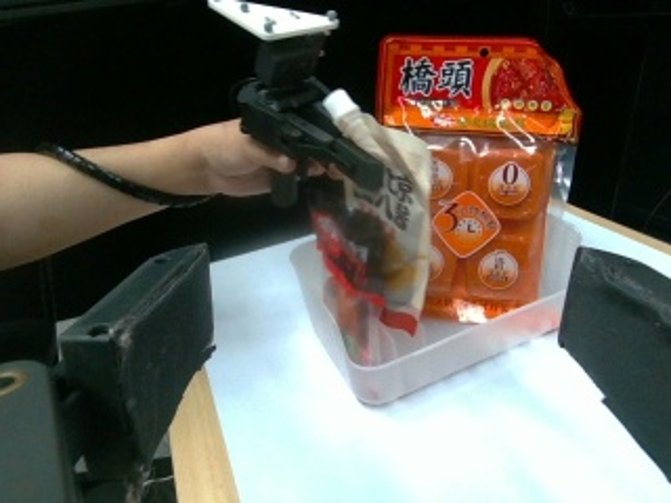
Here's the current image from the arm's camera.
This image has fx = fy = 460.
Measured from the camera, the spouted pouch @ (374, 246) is 0.329 m away.
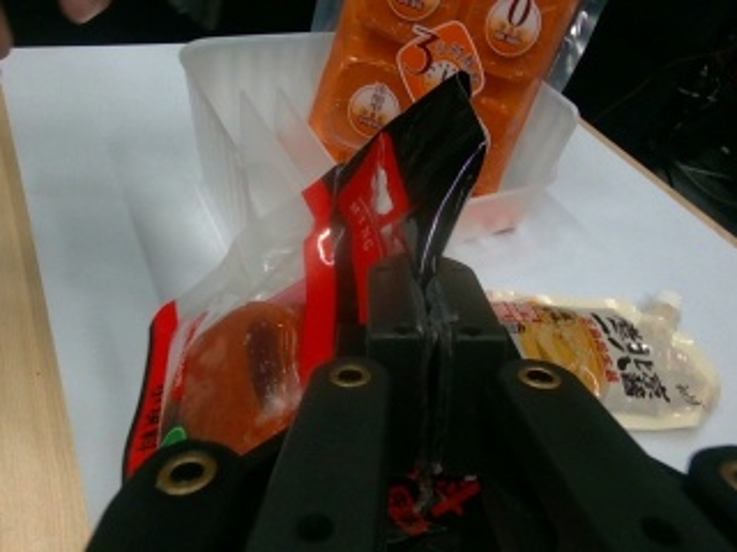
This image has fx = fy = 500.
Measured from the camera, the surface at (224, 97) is 0.328 m away.
